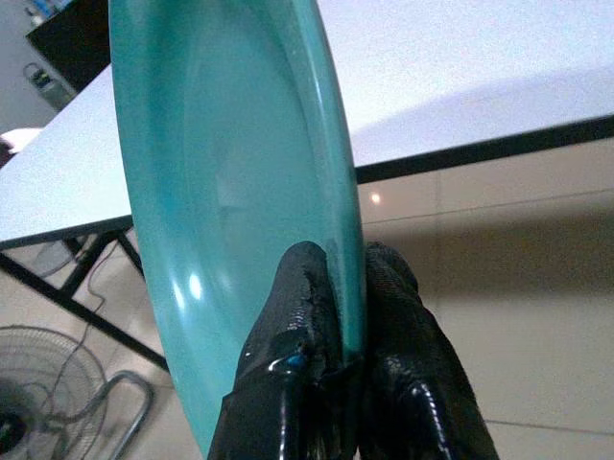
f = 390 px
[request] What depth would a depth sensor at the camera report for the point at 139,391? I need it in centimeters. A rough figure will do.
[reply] about 104 cm
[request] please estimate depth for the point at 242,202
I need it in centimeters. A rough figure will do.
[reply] about 15 cm
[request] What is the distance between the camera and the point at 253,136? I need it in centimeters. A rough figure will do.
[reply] about 13 cm
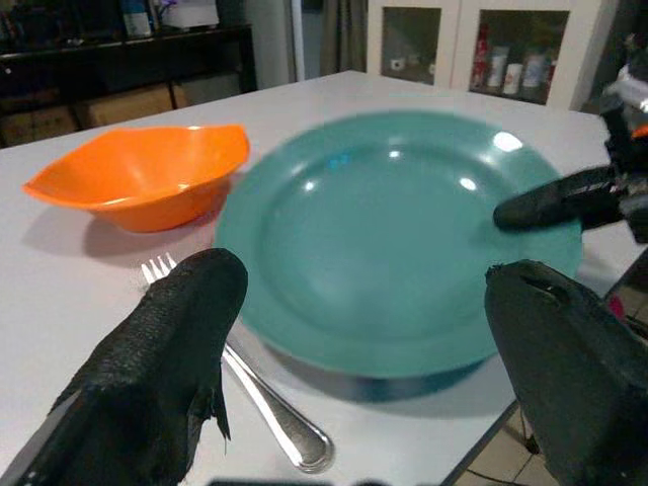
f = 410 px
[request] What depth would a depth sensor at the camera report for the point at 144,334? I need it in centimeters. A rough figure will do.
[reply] about 6 cm
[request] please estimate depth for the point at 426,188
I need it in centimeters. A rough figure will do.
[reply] about 29 cm
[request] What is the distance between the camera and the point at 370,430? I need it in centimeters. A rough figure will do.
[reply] about 20 cm
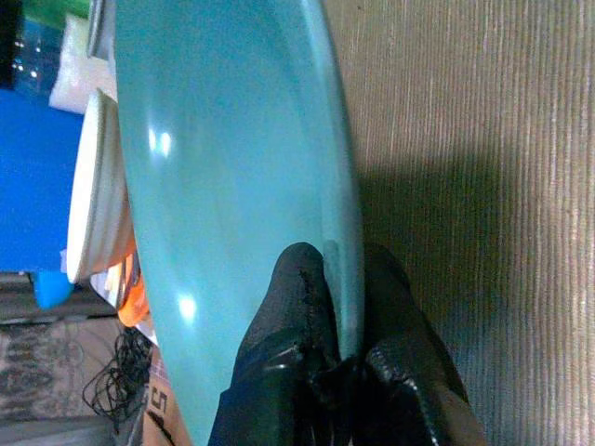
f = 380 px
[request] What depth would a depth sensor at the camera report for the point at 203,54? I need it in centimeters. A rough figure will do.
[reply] about 15 cm
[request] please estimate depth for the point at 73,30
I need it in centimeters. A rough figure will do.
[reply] about 38 cm
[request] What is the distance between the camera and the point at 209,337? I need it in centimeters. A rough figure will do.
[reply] about 19 cm
